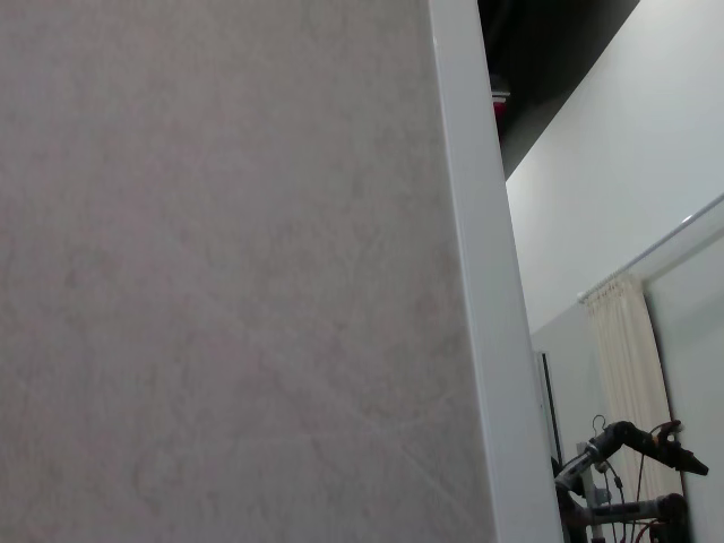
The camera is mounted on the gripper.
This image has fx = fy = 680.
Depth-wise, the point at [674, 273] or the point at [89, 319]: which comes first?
The point at [89, 319].
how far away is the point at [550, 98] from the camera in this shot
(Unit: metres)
4.45 m.
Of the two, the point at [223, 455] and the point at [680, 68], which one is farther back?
The point at [680, 68].
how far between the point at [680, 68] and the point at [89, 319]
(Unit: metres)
3.32 m.
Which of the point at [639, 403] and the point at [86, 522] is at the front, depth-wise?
The point at [86, 522].
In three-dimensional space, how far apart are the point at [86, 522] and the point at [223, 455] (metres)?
0.12 m.
